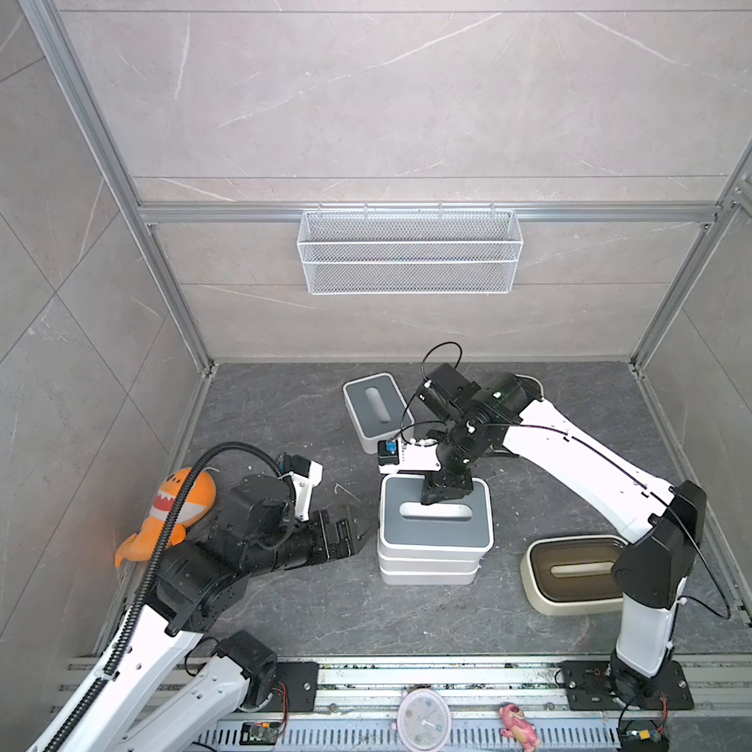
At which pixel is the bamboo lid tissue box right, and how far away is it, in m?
(389, 561), 0.801 m
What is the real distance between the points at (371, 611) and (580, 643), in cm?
37.3
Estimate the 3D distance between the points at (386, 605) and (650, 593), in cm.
48.2
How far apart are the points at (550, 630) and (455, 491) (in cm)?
35.9
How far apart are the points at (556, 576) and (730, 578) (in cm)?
40.3
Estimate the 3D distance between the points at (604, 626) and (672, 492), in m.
0.464
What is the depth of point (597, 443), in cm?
51.9
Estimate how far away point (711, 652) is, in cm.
78.9
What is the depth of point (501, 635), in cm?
80.4
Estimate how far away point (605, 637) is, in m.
0.807
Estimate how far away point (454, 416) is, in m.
0.602
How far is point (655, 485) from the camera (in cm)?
48.7
